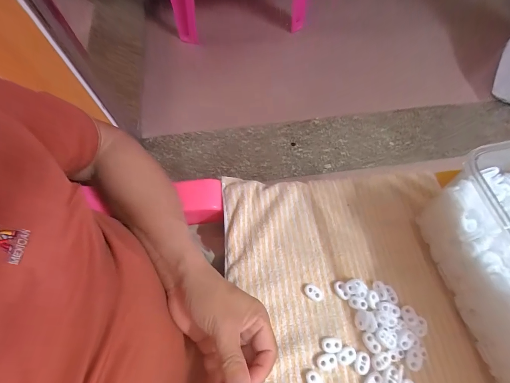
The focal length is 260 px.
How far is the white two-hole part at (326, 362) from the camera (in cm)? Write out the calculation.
Opposite edges: (316, 361), (337, 361)
Real span: about 2.4 cm
Apparent span = 337 - 316 = 21 px
Depth = focal length * real span / apparent span = 260 * 2.4 / 21 = 29.7 cm
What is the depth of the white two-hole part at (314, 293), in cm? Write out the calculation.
Opposite edges: (304, 285), (322, 300)
Real span: about 2.8 cm
Apparent span = sqrt((322 - 304)^2 + (300 - 285)^2) = 23 px
Depth = focal length * real span / apparent span = 260 * 2.8 / 23 = 31.7 cm
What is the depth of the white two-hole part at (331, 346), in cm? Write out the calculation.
Opposite edges: (321, 345), (342, 345)
Real span: about 2.4 cm
Apparent span = 342 - 321 = 21 px
Depth = focal length * real span / apparent span = 260 * 2.4 / 21 = 29.7 cm
